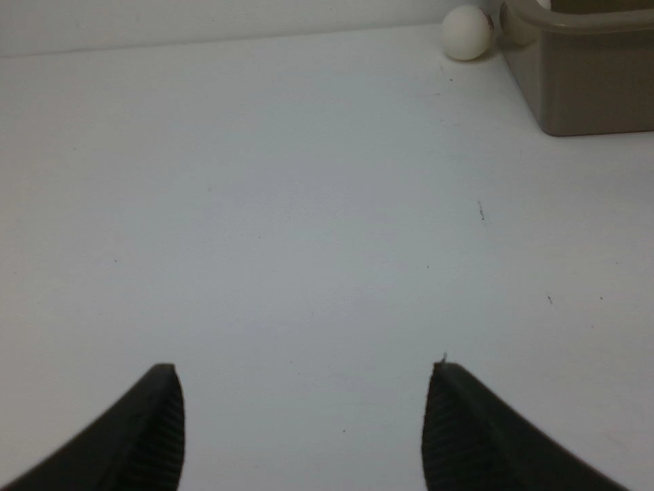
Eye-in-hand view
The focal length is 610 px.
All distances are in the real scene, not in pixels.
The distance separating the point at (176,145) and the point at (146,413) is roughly 344 millimetres.
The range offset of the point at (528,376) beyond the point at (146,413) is 178 millimetres.
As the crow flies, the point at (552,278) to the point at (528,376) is 62 millimetres.
